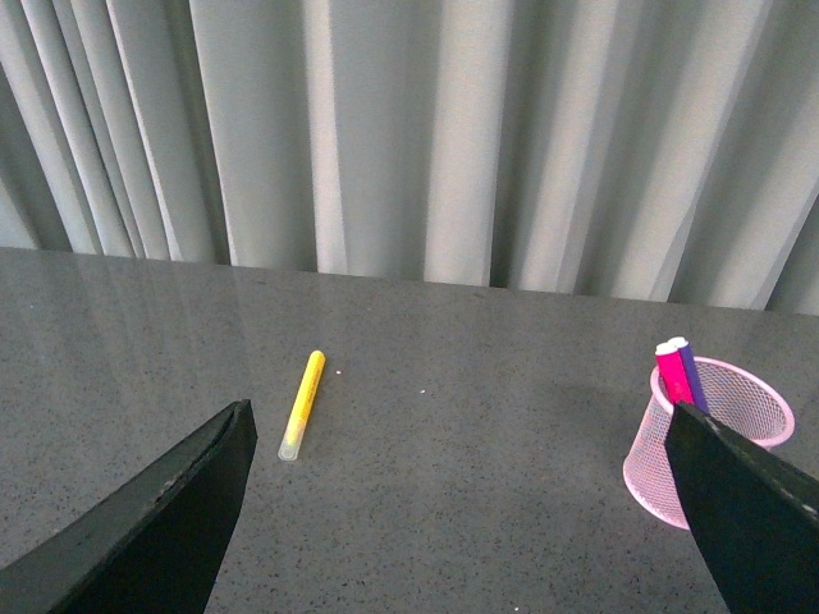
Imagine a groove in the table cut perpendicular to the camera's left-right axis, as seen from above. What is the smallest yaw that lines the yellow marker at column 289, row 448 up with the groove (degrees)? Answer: 2°
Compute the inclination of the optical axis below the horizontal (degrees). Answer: 31°
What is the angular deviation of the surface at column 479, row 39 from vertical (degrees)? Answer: 5°
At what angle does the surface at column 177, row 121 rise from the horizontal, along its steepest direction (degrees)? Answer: 85°
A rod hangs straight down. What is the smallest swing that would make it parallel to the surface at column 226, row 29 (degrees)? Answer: 6°
